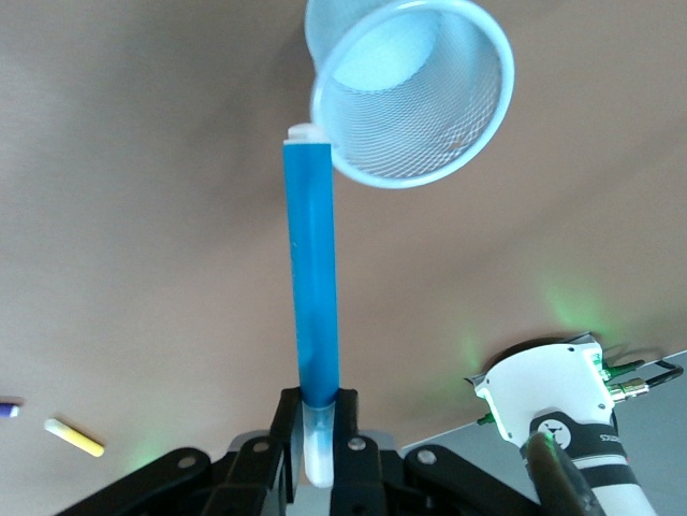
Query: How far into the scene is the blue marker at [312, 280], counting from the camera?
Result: around 13.2cm
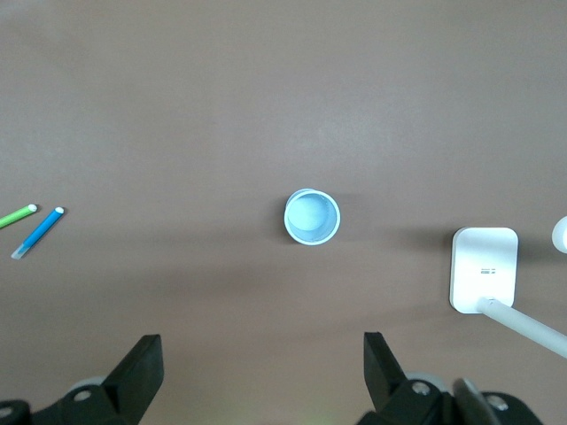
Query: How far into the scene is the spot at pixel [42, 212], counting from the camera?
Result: around 64.5cm
